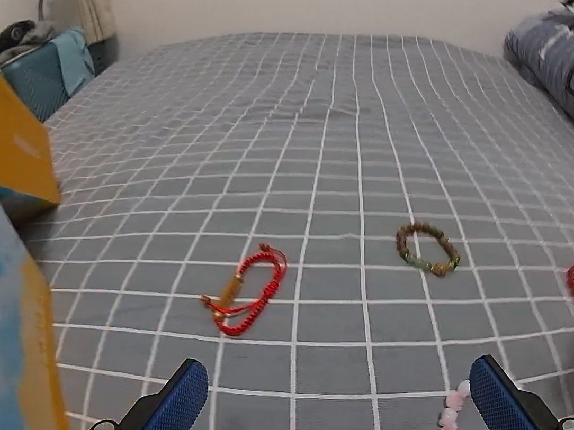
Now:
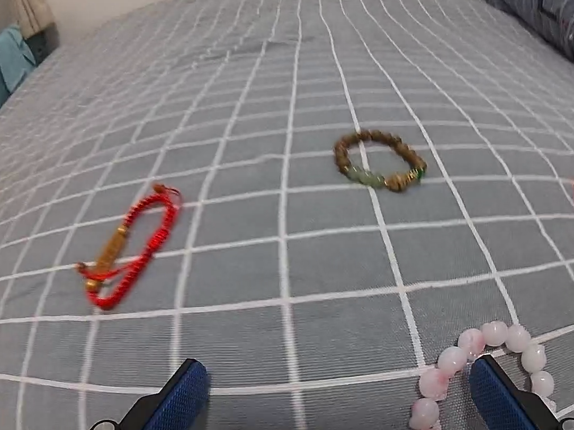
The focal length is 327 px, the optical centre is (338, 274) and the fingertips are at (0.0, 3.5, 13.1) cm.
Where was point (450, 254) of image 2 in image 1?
[470, 323]
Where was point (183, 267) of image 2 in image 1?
[294, 313]
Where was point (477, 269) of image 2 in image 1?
[486, 334]
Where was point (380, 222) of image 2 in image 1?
[427, 298]
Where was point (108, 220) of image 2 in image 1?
[220, 264]
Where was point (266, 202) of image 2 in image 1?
[351, 274]
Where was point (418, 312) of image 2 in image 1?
[448, 358]
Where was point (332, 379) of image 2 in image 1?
[396, 393]
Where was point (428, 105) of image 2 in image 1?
[464, 199]
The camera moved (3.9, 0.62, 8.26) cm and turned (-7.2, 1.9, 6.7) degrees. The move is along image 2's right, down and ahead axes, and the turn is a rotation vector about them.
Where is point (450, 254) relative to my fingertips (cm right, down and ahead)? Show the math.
Match in image 1: (470, 323)
Lens distortion: too large to triangulate
Estimated depth ≈ 15.2 cm
Right of the camera ≈ 5.4 cm
Down from the camera ≈ -1.0 cm
Offset = (right, down, depth) − fingertips = (5.4, -1.0, 15.2) − (0.0, 3.5, 13.1) = (5.4, -4.5, 2.1) cm
Would closing now pinch that exact spot? no
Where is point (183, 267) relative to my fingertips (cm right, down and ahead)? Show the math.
Match in image 1: (294, 313)
Lens distortion: too large to triangulate
Estimated depth ≈ 14.7 cm
Right of the camera ≈ -7.6 cm
Down from the camera ≈ -0.3 cm
Offset = (right, down, depth) − fingertips = (-7.6, -0.3, 14.7) − (0.0, 3.5, 13.1) = (-7.6, -3.8, 1.6) cm
Would closing now pinch that exact spot? no
